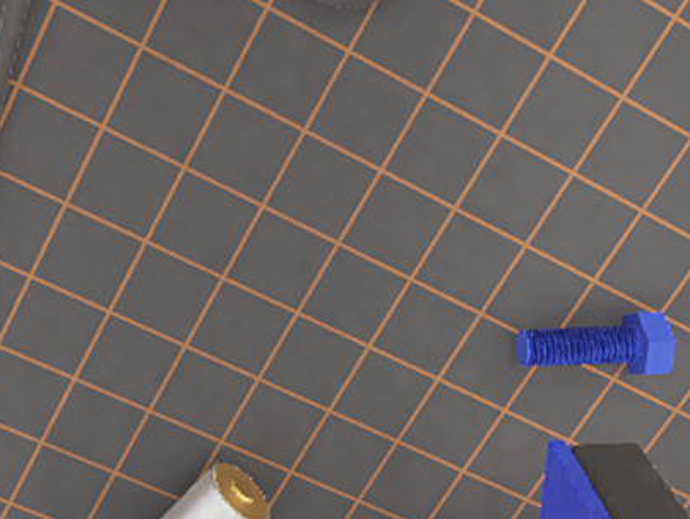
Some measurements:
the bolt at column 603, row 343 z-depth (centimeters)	22.8
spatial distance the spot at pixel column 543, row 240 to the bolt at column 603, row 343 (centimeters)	3.0
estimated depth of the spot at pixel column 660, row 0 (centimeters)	20.8
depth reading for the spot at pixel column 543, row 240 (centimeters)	22.7
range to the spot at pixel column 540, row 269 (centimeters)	23.0
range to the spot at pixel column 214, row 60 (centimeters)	20.0
